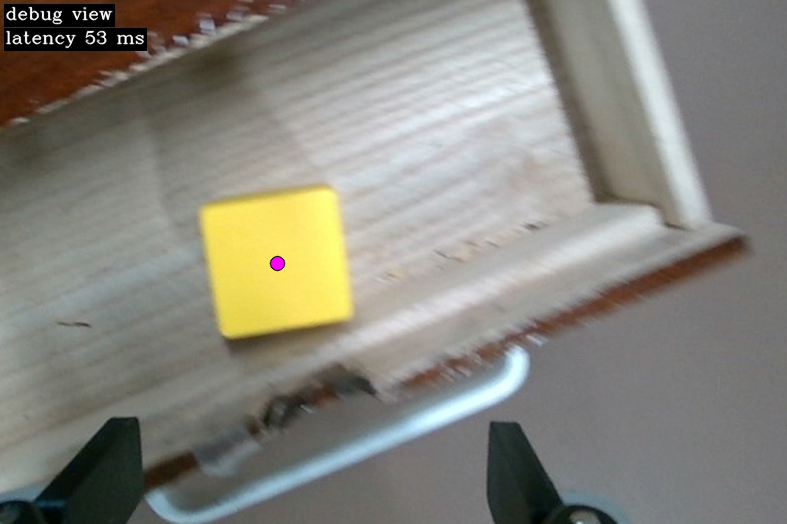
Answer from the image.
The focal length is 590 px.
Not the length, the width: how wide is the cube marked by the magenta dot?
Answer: 5.1 cm, roughly.
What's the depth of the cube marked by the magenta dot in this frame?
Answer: It's 21.8 cm away.
